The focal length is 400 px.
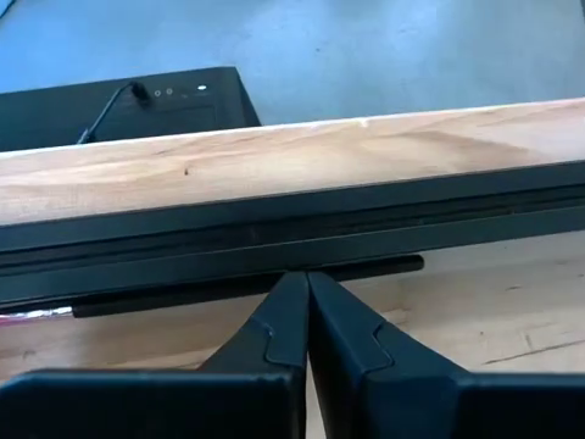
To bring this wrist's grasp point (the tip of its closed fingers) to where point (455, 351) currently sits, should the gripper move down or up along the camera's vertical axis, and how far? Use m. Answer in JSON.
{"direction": "down", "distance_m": 0.020}

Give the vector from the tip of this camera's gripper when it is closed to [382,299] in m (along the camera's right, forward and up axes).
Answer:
(0.024, 0.011, -0.004)

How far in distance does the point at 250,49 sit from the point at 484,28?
2.004 feet

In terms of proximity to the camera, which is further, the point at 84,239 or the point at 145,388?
the point at 84,239

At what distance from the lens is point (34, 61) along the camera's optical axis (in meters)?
0.92

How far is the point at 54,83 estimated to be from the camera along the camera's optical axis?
922 mm

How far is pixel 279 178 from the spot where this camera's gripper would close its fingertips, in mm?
34

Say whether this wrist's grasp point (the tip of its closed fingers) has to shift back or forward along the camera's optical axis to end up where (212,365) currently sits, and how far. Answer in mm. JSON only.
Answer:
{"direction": "back", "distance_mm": 52}

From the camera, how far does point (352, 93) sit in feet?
3.24

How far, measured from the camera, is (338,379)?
0.07 meters

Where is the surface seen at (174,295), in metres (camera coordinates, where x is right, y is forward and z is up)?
(-0.033, 0.108, -0.021)

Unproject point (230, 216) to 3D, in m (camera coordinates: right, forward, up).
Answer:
(-0.016, 0.103, 0.001)

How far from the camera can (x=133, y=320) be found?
0.362 ft

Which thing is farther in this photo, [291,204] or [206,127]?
[206,127]

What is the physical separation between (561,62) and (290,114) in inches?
28.71

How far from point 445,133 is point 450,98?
1001 millimetres

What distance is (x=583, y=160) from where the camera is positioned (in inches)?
4.64

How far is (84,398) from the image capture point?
3.4 centimetres

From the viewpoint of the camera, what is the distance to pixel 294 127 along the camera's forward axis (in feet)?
0.41

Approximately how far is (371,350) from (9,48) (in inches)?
47.32

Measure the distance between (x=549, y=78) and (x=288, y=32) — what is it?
0.68 metres

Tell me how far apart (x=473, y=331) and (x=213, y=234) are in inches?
3.30

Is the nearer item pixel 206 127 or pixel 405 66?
pixel 206 127

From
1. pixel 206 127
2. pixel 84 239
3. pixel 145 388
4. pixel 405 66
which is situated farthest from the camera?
pixel 405 66

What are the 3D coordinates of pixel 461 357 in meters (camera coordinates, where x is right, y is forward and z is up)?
(0.051, 0.122, -0.042)

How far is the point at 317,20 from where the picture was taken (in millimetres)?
1003

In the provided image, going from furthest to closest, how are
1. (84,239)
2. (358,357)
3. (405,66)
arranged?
(405,66) > (84,239) > (358,357)
